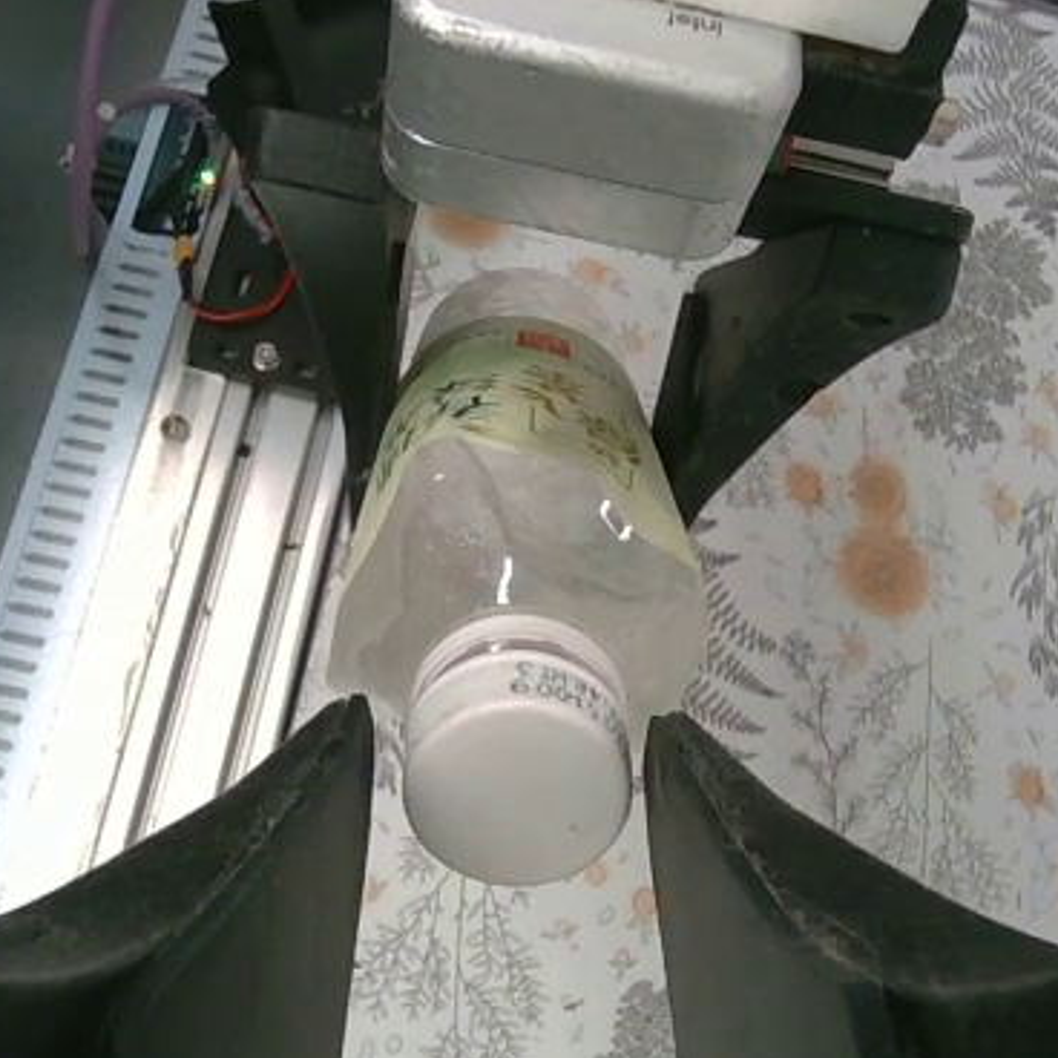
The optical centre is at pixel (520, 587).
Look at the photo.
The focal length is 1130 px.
Question: What are the camera-frame x, y, z coordinates of the bottle, in centimetres? The axes are x right, y down, z forward.
Answer: (0.1, 0.2, 15.9)

